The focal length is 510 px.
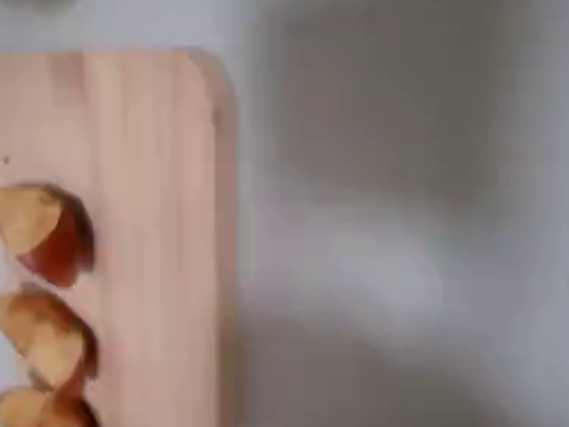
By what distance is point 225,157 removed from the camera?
143 mm

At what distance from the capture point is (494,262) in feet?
0.370

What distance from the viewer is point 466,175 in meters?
0.112

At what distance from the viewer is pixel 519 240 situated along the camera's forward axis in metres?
0.110

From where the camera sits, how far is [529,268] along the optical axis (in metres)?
0.110
